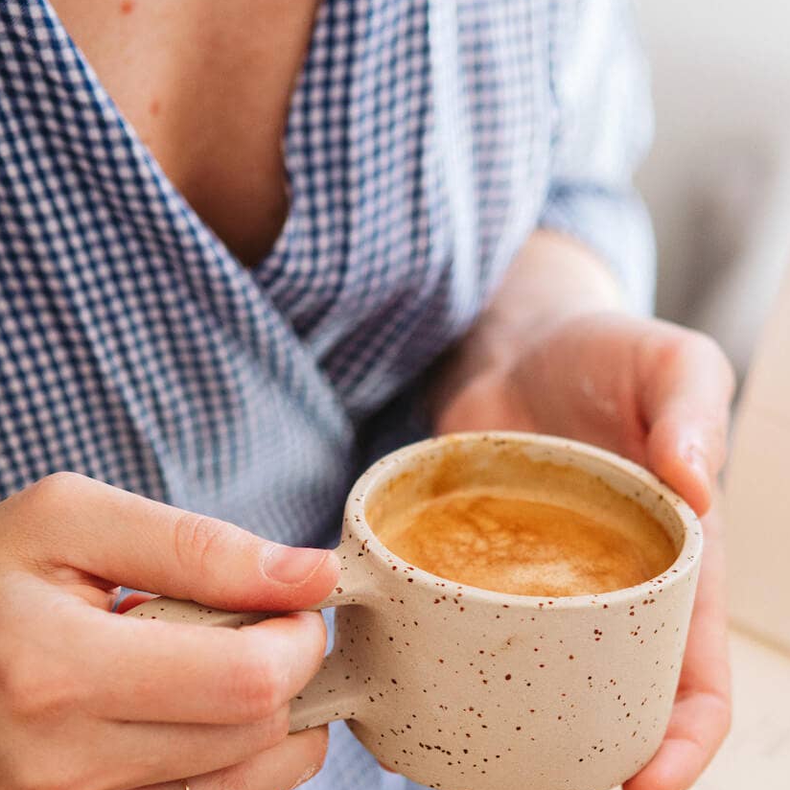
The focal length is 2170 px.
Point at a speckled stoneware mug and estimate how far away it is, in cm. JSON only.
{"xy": [497, 647], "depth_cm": 46.5}
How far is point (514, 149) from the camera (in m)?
0.662
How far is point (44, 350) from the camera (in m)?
0.587
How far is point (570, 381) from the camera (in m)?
0.623
